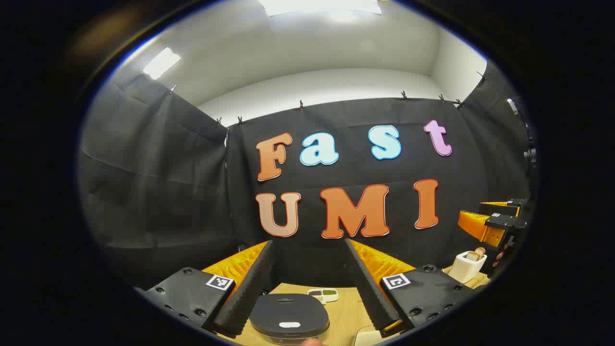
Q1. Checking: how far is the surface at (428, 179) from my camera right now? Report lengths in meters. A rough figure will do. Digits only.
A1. 0.59

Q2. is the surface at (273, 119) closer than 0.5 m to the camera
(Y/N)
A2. N.

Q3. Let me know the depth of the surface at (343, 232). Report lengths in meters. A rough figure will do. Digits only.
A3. 0.72

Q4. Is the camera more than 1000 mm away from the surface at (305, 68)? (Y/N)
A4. Y.

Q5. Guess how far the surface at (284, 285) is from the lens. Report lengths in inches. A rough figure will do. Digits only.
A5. 28

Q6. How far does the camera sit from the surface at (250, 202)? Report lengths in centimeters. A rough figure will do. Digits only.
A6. 104

